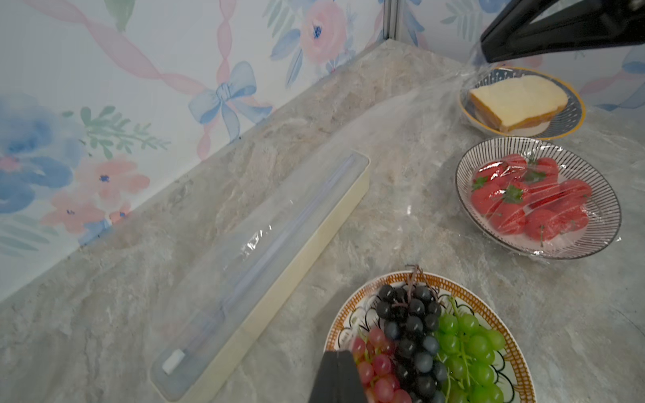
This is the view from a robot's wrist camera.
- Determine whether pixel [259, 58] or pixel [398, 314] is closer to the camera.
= pixel [398, 314]
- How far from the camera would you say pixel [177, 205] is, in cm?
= 47.1
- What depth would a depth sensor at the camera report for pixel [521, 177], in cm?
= 35.9
